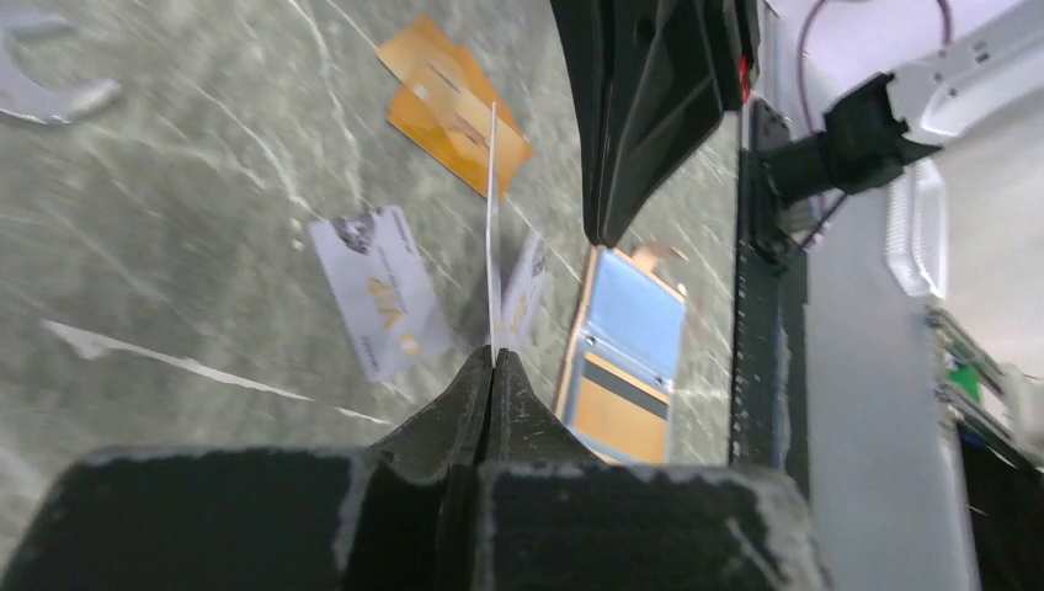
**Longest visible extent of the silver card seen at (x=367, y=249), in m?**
0.084

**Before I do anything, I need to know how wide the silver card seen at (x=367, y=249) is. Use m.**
0.053

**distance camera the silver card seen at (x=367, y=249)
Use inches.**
11.0

